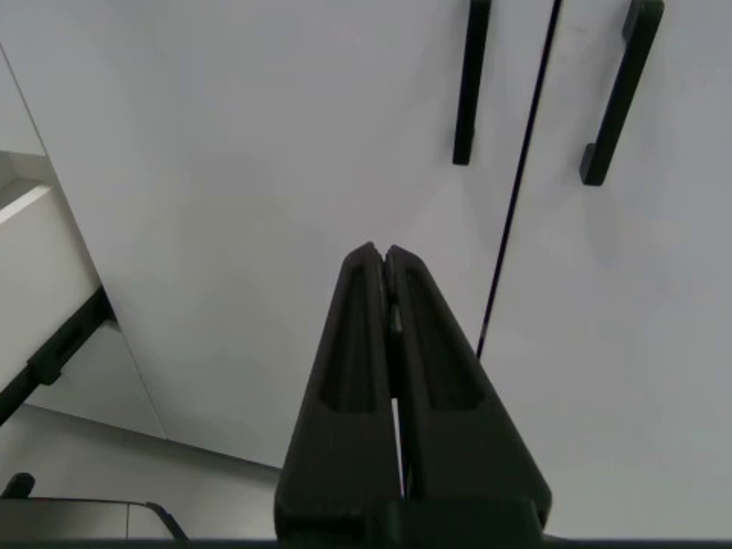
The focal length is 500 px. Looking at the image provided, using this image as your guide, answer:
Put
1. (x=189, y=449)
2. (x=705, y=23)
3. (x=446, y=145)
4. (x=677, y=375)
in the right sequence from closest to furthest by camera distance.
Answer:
1. (x=705, y=23)
2. (x=446, y=145)
3. (x=677, y=375)
4. (x=189, y=449)

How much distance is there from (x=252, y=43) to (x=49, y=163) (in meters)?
0.265

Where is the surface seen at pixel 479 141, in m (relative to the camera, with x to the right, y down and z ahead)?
(0.076, -0.090, 0.337)

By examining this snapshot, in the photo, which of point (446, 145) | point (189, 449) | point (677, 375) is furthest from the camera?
point (189, 449)

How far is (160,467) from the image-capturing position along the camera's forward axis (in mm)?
713

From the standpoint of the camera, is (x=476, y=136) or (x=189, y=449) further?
(x=189, y=449)

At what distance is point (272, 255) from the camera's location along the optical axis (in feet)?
1.433

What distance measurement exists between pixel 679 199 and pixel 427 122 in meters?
0.177

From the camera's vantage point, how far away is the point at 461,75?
312 millimetres

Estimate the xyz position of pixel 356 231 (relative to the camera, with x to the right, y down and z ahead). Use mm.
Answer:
(-9, -35, 401)

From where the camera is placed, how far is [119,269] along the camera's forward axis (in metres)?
0.495

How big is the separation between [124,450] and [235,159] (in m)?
0.563

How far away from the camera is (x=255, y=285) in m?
0.466

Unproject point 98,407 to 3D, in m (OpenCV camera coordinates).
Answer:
(-0.390, 0.194, 0.701)

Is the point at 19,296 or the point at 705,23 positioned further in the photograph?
the point at 19,296

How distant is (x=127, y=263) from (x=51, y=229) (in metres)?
0.076

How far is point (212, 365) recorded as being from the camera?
56.1 centimetres

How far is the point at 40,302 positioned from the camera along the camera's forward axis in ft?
1.525

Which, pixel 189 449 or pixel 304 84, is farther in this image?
pixel 189 449

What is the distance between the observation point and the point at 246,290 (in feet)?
1.551

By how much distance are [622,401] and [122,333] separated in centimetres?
53.6

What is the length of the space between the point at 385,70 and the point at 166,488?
647 millimetres

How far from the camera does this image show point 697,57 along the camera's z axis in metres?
0.285
